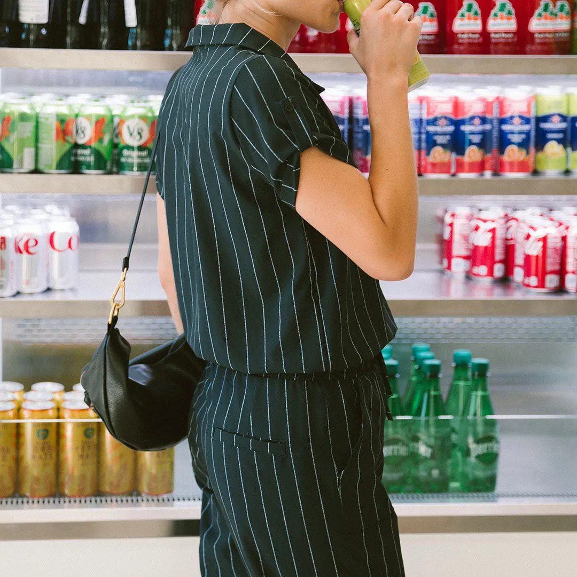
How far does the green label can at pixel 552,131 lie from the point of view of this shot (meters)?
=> about 2.01 m
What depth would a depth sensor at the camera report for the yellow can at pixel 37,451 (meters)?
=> about 1.93 m
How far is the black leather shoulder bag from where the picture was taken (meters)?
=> about 1.51 m
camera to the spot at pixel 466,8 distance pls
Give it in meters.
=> about 1.97 m
